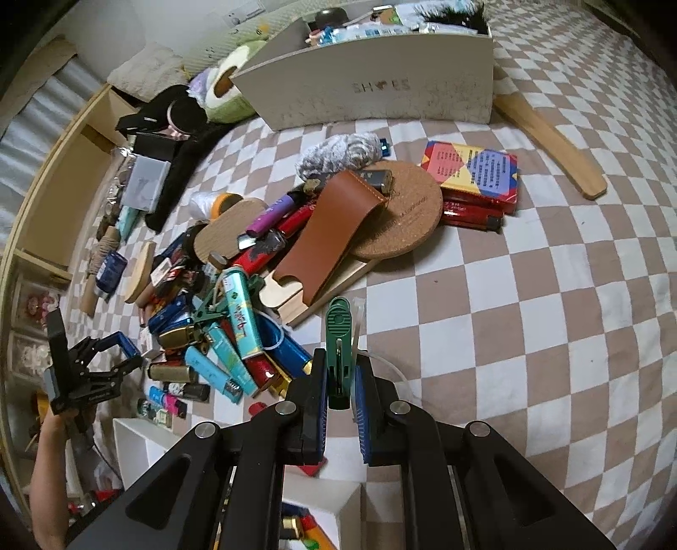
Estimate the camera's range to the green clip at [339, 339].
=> 11.4 centimeters.
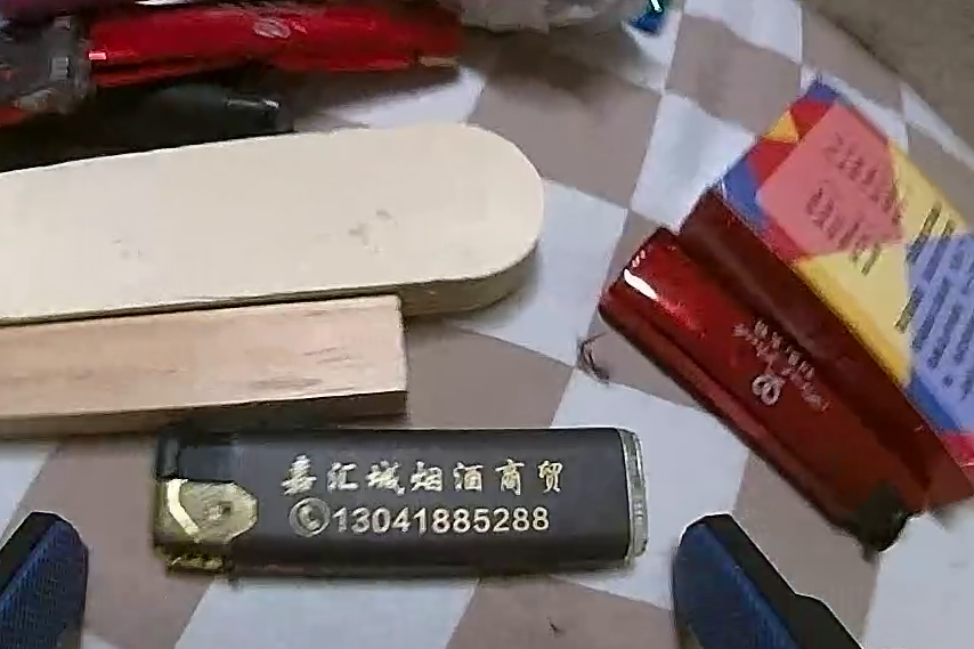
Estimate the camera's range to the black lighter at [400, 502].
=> 10.5 centimeters.
